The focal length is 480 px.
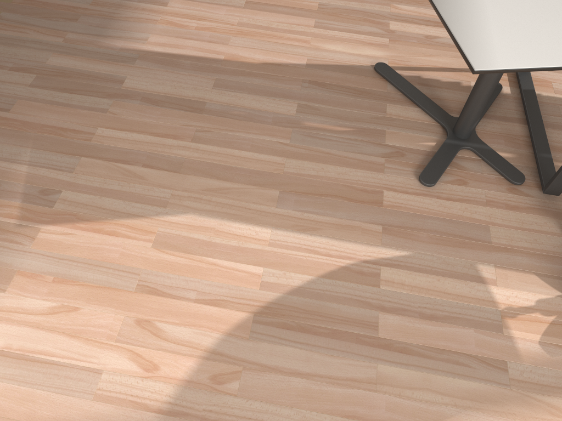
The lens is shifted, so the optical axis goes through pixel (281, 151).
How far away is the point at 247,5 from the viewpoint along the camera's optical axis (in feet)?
9.04

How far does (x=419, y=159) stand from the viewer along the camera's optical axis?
2.08 m

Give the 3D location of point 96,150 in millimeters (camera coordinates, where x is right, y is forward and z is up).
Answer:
(-771, 2022, 2)

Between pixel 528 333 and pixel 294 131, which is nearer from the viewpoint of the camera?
pixel 528 333

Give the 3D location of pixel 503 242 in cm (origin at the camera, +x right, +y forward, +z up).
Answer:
(85, 184, -35)

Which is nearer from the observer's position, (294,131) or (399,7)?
(294,131)

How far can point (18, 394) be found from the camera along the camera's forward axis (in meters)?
1.42

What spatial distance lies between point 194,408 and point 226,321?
0.27 m

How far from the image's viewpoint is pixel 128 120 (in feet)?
7.02

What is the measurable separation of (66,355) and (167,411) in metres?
0.37

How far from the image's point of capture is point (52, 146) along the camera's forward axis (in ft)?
6.64

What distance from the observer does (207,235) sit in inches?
70.5

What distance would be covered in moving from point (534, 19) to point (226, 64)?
138 centimetres

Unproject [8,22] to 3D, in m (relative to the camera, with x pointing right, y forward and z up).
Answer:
(-1.43, 2.54, 0.68)

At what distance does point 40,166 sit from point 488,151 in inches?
74.2

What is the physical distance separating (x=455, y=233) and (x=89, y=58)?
6.15 ft

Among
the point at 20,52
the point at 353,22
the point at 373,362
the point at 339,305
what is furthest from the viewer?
the point at 353,22

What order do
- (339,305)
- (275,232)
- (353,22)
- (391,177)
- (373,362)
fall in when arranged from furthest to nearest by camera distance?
(353,22)
(391,177)
(275,232)
(339,305)
(373,362)

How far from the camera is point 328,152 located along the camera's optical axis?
6.83 ft

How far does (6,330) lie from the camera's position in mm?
1535

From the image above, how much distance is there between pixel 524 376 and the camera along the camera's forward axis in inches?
60.2

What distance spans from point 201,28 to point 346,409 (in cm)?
194

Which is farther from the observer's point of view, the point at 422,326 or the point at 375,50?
the point at 375,50
